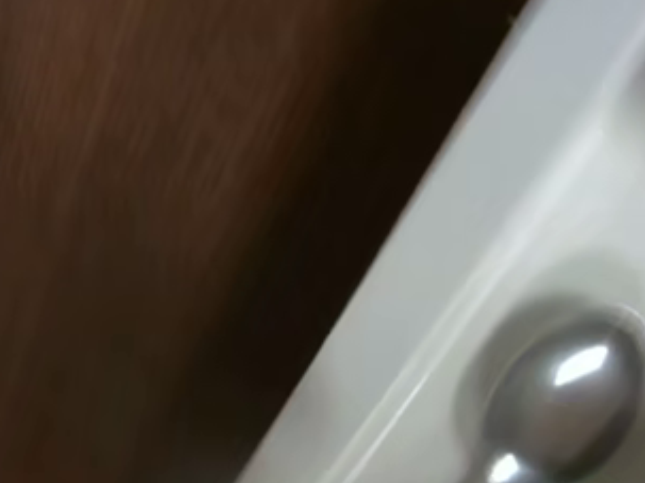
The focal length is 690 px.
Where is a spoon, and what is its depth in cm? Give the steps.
Position in the image: (565, 401)
Opposite edges: (487, 404), (571, 482)
Size in the image = √((571 − 487)² + (482 − 404)²) = 115 px
True size ≈ 3.6 cm
Distance from the camera = focal length × true size / size in the image = 690 × 3.6 / 115 = 21.6 cm
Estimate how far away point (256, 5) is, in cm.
18.1
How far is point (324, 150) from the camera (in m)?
0.191
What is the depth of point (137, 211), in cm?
21.8
